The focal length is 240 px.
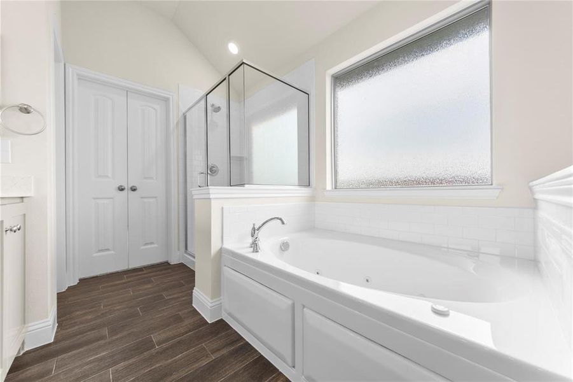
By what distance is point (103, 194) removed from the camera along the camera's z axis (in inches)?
98.3

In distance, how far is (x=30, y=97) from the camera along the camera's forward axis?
1.35 meters

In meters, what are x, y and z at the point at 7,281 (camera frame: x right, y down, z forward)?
(-1.25, 0.40, 1.05)

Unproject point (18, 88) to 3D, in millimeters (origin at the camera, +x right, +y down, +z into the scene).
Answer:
(-1507, -573, 1321)

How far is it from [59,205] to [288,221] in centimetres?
204

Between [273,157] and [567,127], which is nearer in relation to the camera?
[567,127]

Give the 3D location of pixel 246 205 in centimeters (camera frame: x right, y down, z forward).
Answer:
(-31, 12, 182)

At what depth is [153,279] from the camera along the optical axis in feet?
7.75

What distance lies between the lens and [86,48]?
7.75 ft

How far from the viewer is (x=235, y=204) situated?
1.77 metres

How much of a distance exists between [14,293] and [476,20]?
10.1 feet

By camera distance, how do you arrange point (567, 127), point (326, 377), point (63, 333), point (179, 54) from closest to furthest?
point (326, 377), point (567, 127), point (63, 333), point (179, 54)

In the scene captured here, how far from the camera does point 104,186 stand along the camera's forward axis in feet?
8.21

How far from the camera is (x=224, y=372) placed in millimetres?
1159

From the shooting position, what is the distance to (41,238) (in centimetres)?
137

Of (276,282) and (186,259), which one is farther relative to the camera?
(186,259)

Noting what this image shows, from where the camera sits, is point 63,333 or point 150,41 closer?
point 63,333

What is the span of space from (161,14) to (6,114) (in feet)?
7.73

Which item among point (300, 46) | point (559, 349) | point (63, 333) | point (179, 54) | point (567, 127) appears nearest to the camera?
point (559, 349)

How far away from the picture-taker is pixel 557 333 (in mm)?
618

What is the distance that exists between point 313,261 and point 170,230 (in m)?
1.91

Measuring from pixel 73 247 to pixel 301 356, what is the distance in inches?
94.7

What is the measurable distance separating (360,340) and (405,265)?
0.84 m
